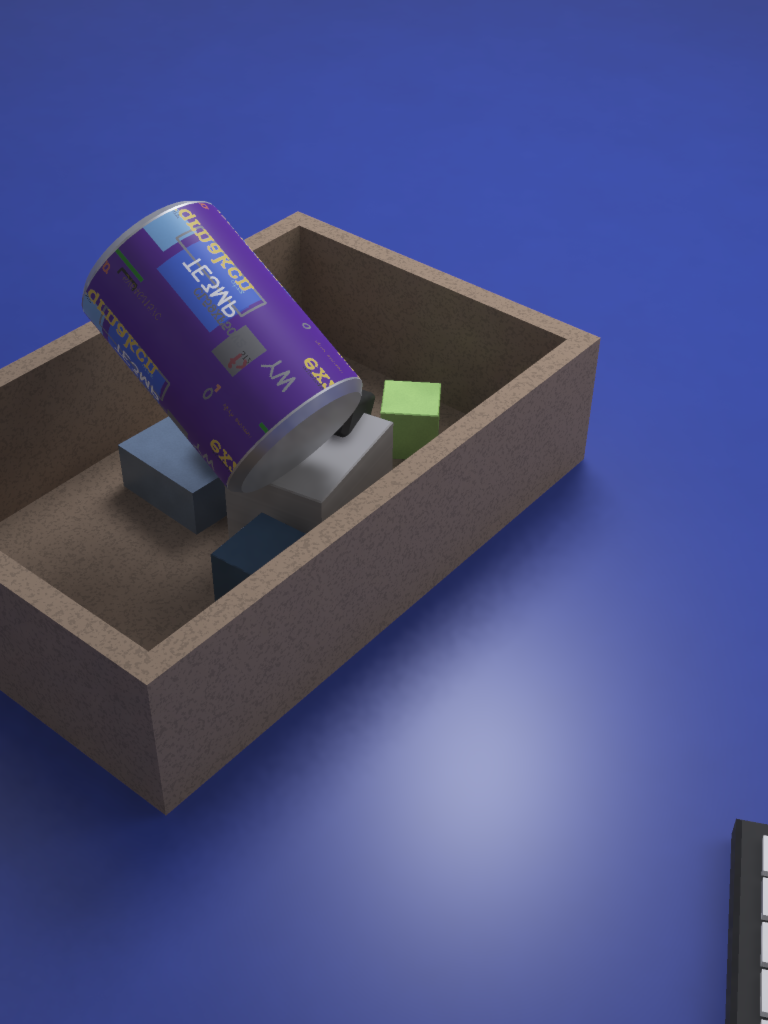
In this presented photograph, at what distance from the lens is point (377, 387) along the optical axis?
74.9 centimetres

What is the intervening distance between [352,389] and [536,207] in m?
0.41

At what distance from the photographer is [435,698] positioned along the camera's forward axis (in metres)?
0.58

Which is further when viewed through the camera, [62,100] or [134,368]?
[62,100]

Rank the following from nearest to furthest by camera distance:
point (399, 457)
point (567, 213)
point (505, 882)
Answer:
point (505, 882)
point (399, 457)
point (567, 213)

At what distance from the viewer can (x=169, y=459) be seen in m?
0.65

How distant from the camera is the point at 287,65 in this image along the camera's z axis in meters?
1.11

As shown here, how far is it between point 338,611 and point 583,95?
2.129 feet

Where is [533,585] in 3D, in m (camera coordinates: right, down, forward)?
(0.070, 0.035, 0.632)

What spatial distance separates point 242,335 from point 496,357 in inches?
7.33

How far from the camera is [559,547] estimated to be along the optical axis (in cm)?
65.3

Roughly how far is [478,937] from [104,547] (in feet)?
0.88

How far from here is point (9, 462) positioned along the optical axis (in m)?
0.65

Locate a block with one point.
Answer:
[172, 476]

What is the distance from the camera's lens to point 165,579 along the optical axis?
627 mm

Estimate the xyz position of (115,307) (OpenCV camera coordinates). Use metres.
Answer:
(-0.112, -0.085, 0.561)

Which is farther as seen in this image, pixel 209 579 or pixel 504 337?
pixel 504 337

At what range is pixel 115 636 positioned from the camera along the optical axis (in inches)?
19.60
